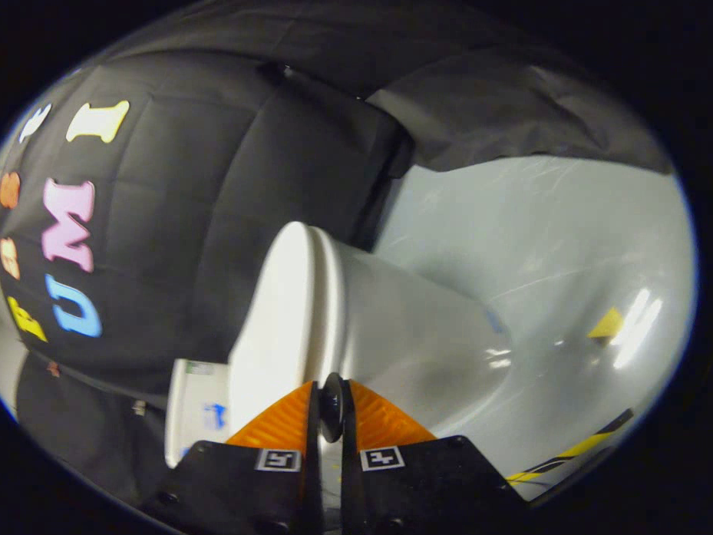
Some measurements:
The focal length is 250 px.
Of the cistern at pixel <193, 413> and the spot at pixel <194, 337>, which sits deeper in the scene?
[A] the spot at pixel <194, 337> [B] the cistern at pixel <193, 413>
A

